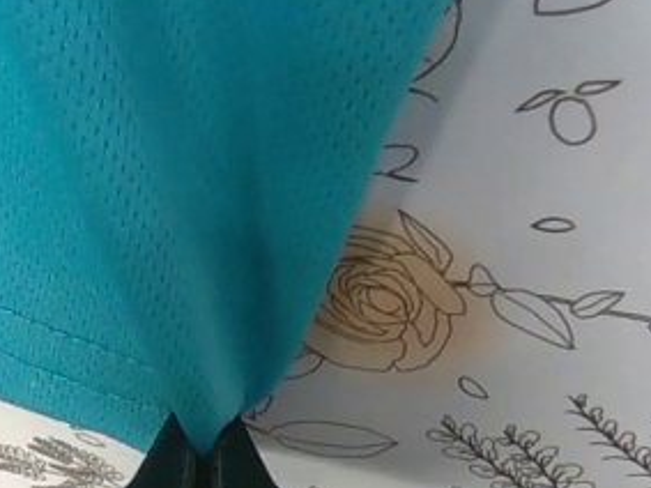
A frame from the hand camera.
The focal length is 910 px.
point 37,183 depth from viewpoint (mm): 126
point 484,403/the teal t-shirt at pixel 54,51 closer to camera: teal t-shirt at pixel 54,51
closer one (point 645,357, point 369,461): point 645,357
straight-line distance the teal t-shirt at pixel 54,51 to point 369,461 (mm): 79
